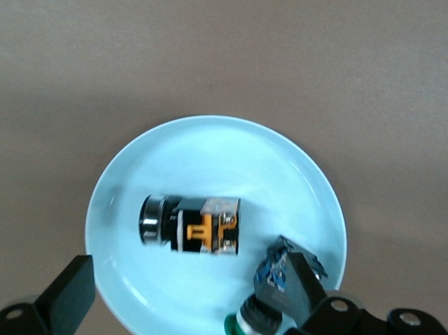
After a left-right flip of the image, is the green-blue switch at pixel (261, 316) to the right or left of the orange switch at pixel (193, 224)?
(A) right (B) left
(B) left
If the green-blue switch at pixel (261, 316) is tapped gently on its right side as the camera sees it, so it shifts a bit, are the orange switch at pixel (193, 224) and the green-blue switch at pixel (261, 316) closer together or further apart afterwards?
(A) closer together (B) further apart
(A) closer together
